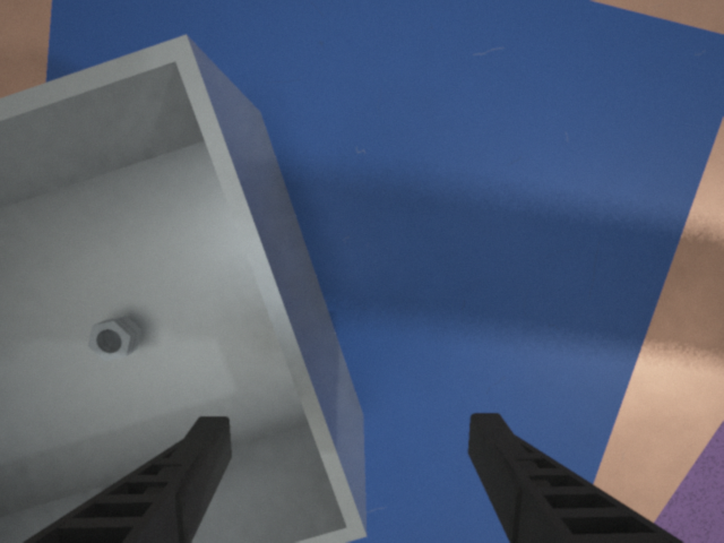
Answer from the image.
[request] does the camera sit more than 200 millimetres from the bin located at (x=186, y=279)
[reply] No.
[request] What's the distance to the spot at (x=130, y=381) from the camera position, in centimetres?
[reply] 16.1 centimetres.
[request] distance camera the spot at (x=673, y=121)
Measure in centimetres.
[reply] 14.9 centimetres.
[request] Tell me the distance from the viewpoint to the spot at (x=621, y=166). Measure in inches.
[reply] 6.0 inches.
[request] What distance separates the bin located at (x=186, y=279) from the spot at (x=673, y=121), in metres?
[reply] 0.216 metres.
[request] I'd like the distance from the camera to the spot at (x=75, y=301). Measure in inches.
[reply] 6.1 inches.
